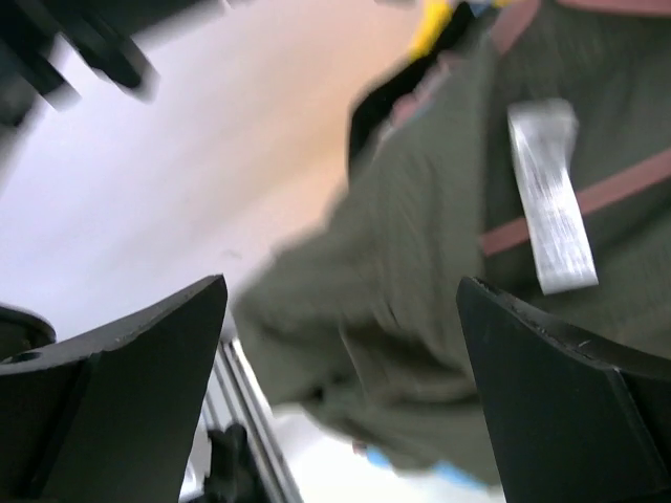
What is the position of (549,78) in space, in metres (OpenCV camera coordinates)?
(0.111, -0.094, 0.215)

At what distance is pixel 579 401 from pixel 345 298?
15.3 cm

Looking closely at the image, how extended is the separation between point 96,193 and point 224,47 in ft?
0.84

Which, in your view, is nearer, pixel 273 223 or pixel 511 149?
pixel 511 149

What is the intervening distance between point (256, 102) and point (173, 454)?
560 millimetres

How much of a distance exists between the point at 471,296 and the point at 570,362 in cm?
5.8

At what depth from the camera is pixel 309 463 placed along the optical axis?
1.820 ft

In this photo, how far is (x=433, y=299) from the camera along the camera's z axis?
0.21 m

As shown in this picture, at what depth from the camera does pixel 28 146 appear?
478mm

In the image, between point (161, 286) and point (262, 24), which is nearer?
point (262, 24)

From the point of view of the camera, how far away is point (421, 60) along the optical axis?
29.8cm

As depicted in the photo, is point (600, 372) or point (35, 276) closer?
point (600, 372)

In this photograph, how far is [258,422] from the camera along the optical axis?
0.61m

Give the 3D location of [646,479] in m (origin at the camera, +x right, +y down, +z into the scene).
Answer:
(0.046, 0.034, 0.061)

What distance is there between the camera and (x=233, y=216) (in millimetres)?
672

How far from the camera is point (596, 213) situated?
0.21 metres

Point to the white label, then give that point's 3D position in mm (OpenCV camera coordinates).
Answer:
[550, 199], at (113, -29, 218)

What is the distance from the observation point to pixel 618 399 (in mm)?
65
